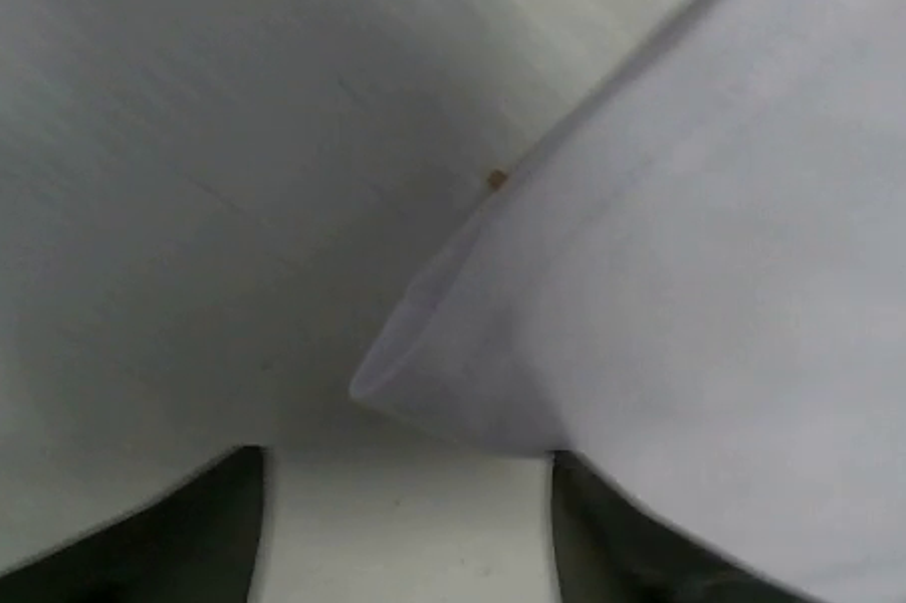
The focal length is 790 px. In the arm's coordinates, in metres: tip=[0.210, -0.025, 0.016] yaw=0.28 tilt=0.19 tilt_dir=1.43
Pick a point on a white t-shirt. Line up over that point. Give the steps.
White t-shirt: pixel (784, 288)
Going straight down, the gripper lands at: (402, 431)
Error right in the picture ≈ 0.068 m
Error up in the picture ≈ 0.033 m
Picture right, in the arm's axes = (cos(yaw), sin(yaw)) = (cos(0.28), sin(0.28)) = (0.961, 0.276)
Picture up, in the arm's axes = (-sin(yaw), cos(yaw)) = (-0.276, 0.961)
Move = error right × picture right + error up × picture up = 0.068 × (0.961, 0.276) + 0.033 × (-0.276, 0.961) = (0.056, 0.050) m
Goal = tip + move = (0.210, -0.025) + (0.056, 0.050) = (0.266, 0.025) m
Distance to move = √(0.056² + 0.050²) = 0.075 m
Lined up already (within 0.02 m)? 0.075 ≥ 0.02, so no
